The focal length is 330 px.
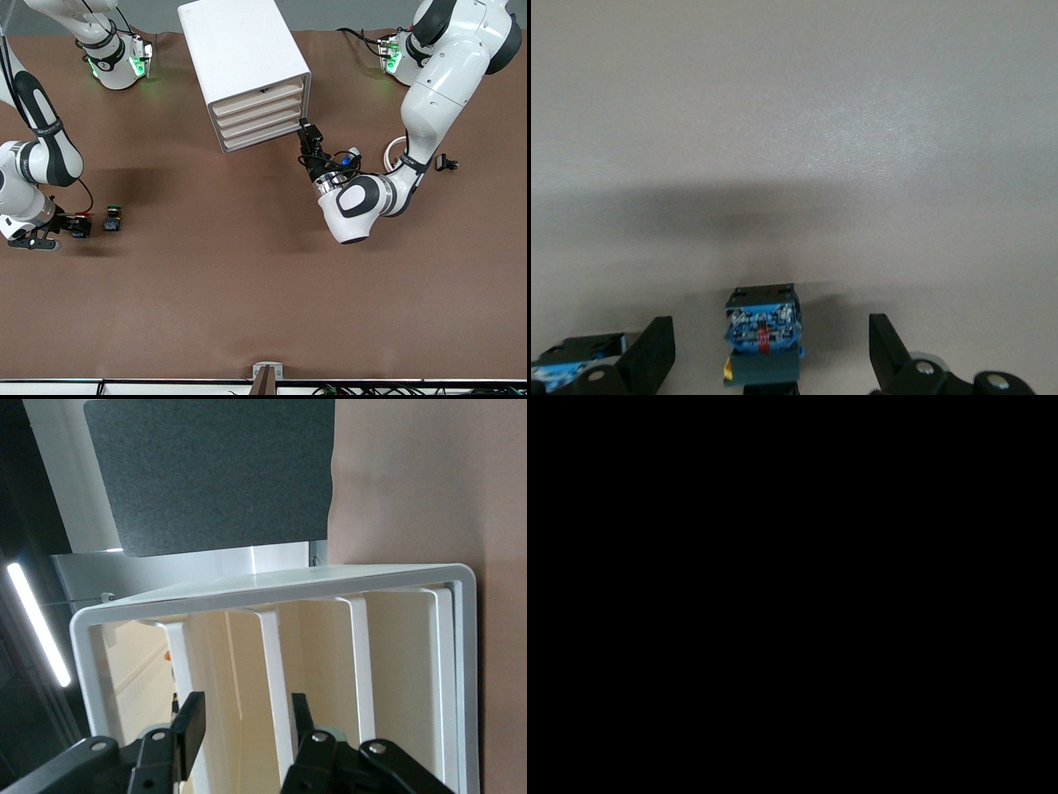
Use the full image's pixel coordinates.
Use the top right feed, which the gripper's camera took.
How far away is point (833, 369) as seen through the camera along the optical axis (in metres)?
0.182

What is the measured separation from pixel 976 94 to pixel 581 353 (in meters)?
0.244

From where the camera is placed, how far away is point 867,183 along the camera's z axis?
0.575ft

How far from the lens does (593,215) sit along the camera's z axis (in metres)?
0.174

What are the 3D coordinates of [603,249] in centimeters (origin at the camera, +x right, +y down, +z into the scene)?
(-10.2, 2.8, 17.6)

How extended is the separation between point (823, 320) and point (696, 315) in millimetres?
69

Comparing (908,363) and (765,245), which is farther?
(765,245)

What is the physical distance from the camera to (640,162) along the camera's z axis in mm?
173

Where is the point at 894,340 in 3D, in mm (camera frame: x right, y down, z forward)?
(37, 53, 123)

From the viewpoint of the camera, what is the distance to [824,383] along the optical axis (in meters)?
0.183

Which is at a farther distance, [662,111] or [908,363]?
[662,111]

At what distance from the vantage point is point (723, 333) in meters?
0.180

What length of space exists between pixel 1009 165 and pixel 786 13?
142 mm

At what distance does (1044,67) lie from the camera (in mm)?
172

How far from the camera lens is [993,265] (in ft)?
0.590

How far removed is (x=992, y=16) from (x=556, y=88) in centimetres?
22.7

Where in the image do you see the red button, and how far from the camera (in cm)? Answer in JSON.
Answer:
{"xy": [764, 330], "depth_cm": 14.8}
